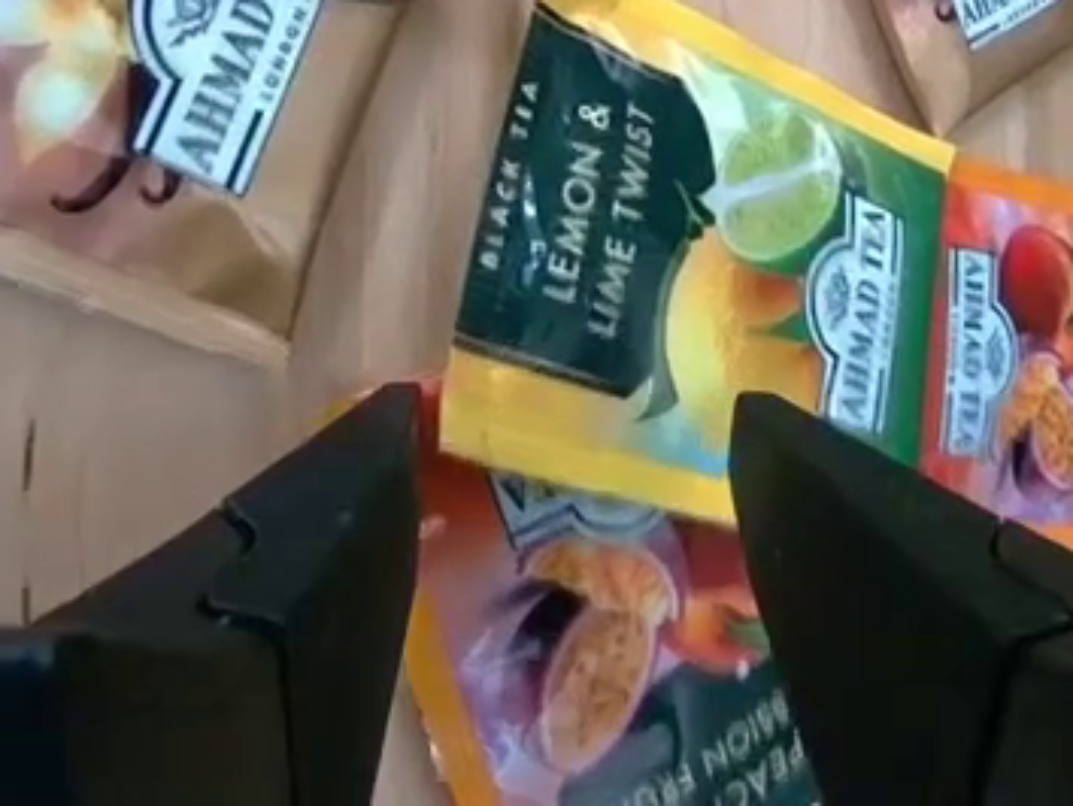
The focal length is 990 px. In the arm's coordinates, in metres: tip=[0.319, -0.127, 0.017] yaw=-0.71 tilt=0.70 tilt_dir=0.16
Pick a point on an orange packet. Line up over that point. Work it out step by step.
Orange packet: at (565, 628)
Spot straight below the gripper: (553, 439)
Offset right in the picture ≈ 0.006 m
Offset up in the picture ≈ -0.024 m
Picture right, in the arm's axes = (cos(yaw), sin(yaw)) = (cos(-0.71), sin(-0.71)) = (0.758, -0.652)
Picture up, in the arm's axes = (-sin(yaw), cos(yaw)) = (0.652, 0.758)
Move = offset right × picture right + offset up × picture up = 0.006 × (0.758, -0.652) + (-0.024) × (0.652, 0.758) = (-0.011, -0.022) m
New position = tip + move = (0.319, -0.127) + (-0.011, -0.022) = (0.308, -0.149) m
Length of the move = √((-0.011)² + (-0.022)²) = 0.025 m
Lined up already (within 0.02 m)? 0.025 ≥ 0.02, so no
